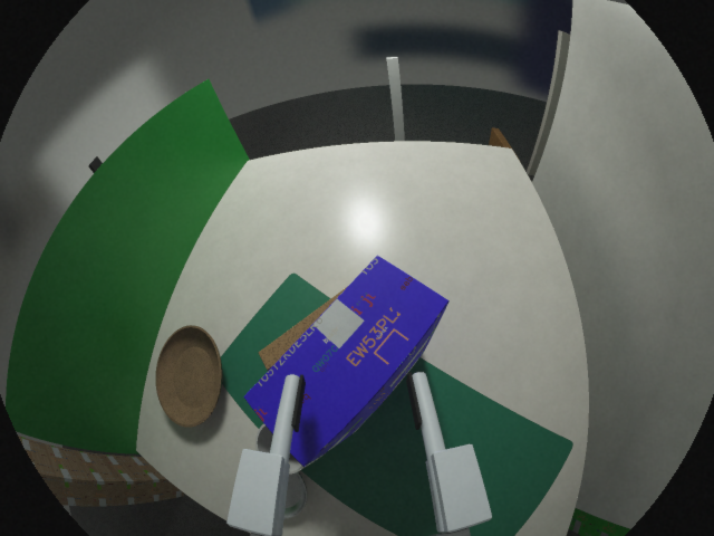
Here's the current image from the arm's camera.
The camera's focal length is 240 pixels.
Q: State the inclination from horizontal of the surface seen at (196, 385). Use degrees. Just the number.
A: 0
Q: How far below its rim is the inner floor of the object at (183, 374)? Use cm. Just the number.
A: 2.4
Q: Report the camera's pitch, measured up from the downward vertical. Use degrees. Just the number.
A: 33
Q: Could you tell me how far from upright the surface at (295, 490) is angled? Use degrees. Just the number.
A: 89
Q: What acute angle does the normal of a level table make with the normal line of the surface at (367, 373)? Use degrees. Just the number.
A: 0
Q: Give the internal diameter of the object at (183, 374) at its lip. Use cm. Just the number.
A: 19.5
